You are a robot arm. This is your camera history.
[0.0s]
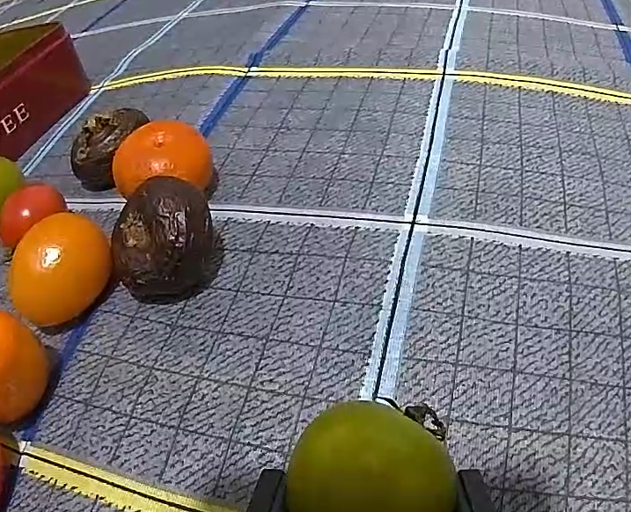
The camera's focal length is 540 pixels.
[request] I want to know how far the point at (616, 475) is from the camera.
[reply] 4.4 in
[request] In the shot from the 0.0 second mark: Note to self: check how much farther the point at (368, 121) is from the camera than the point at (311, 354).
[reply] 3.1 in
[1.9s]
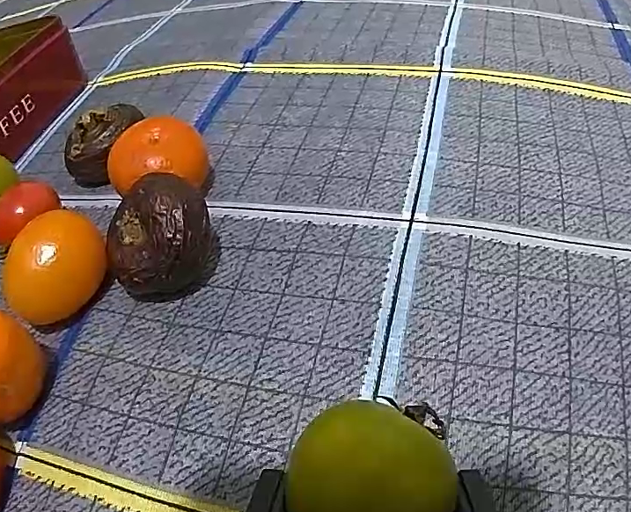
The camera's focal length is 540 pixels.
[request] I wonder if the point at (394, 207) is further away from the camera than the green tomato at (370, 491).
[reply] yes
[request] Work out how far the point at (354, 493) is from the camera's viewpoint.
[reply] 3.6 in
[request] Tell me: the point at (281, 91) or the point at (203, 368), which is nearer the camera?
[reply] the point at (203, 368)
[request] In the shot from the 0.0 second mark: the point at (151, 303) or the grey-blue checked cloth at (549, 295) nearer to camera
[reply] the grey-blue checked cloth at (549, 295)
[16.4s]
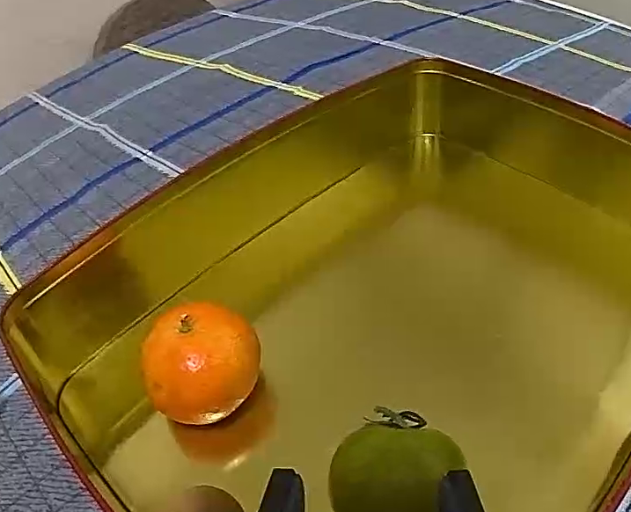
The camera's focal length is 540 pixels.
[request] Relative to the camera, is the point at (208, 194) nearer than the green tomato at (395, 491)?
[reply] no
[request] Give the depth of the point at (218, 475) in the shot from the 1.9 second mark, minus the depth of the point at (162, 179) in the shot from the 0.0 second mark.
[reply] -1.7 in
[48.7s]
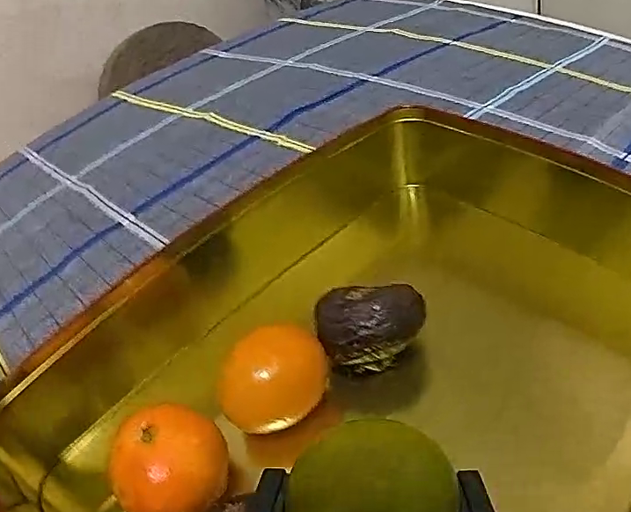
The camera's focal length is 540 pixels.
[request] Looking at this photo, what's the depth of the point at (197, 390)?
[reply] 8.0 in
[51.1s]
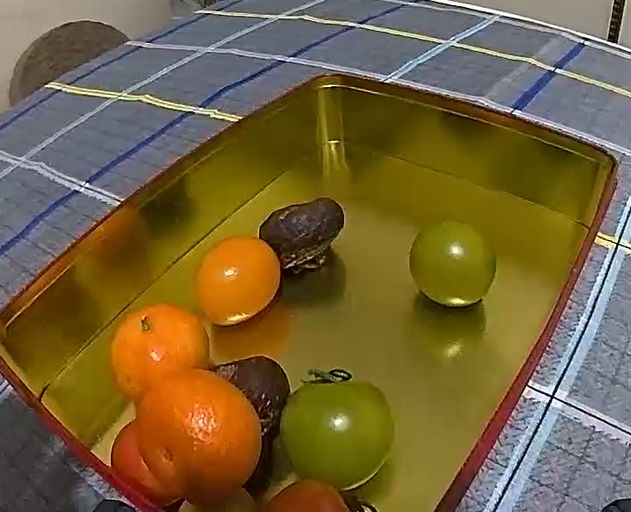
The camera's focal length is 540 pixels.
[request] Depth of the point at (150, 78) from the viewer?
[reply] 18.8 in
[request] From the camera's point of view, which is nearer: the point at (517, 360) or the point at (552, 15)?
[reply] the point at (517, 360)
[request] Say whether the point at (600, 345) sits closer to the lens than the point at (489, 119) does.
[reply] yes
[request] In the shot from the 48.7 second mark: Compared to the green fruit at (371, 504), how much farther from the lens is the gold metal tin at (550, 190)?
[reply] 5.1 in
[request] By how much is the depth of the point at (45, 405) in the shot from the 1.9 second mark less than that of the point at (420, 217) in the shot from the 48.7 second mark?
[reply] 4.3 in
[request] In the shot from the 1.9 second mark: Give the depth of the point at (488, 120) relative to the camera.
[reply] 8.7 in
